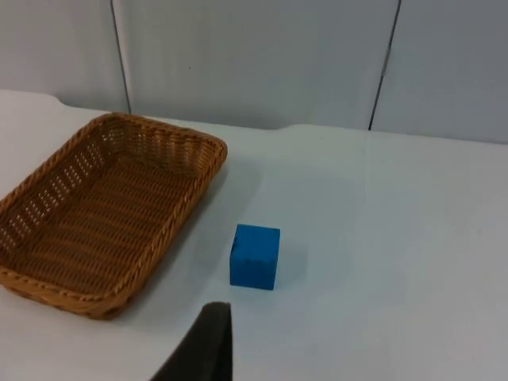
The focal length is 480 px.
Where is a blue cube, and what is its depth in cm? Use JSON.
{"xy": [255, 250], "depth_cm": 51.4}
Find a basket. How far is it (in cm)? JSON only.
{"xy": [90, 222], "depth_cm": 59.0}
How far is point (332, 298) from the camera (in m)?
0.532
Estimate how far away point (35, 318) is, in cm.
50.4
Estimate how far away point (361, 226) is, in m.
0.614
